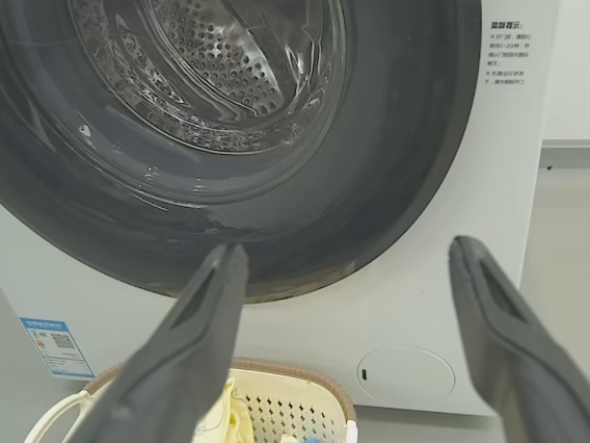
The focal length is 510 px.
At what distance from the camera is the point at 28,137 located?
1.609 ft

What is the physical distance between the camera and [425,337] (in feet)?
1.778

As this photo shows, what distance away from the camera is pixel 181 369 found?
85 mm

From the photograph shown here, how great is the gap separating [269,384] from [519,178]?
0.332m

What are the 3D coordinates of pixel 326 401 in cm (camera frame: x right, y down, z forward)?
(3.3, 18.1, 53.4)

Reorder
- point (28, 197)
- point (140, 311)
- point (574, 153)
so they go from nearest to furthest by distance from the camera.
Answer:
point (28, 197) < point (140, 311) < point (574, 153)

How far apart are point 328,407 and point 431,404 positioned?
0.464 ft

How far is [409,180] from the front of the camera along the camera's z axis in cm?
39.2

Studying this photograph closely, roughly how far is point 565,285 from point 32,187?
0.742m

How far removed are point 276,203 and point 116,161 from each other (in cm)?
17.3

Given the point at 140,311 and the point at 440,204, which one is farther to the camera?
the point at 140,311

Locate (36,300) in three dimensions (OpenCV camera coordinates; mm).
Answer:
(-303, 91, 650)

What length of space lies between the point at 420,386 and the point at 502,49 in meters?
0.387

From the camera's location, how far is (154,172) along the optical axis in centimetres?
52.4

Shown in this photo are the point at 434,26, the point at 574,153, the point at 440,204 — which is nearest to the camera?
the point at 434,26

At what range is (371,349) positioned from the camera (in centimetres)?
57.1

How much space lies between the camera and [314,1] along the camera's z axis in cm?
38.6

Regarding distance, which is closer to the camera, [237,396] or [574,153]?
[237,396]

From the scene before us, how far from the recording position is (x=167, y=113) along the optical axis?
0.511 meters

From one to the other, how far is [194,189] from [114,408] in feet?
1.470

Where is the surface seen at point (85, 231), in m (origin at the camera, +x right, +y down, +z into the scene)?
(-0.196, 0.008, 0.512)

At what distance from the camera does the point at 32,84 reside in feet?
1.585
